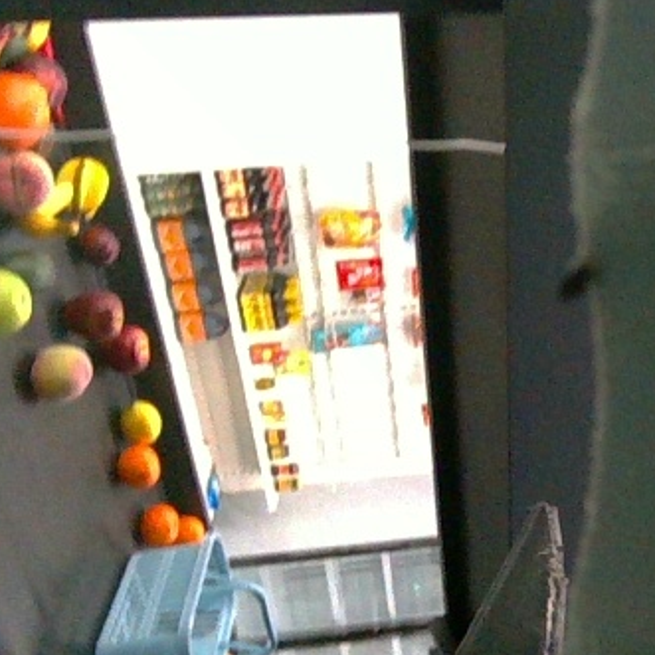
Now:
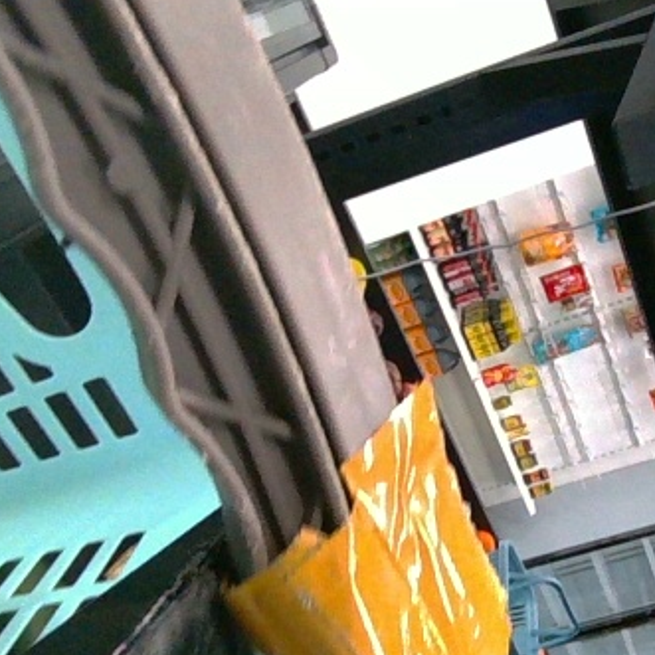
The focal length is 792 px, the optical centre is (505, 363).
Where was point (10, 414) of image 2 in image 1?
out of view
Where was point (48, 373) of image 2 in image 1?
out of view
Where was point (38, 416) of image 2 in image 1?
out of view
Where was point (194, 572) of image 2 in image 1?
on the gripper
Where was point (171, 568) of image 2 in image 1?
on the gripper
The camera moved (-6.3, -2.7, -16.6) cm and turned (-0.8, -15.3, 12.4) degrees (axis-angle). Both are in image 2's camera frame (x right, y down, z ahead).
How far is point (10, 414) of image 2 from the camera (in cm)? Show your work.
In image 1: out of view, so can't triangulate
Depth ≈ 27.7 cm
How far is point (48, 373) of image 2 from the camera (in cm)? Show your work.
In image 1: out of view, so can't triangulate
Depth ≈ 27.6 cm
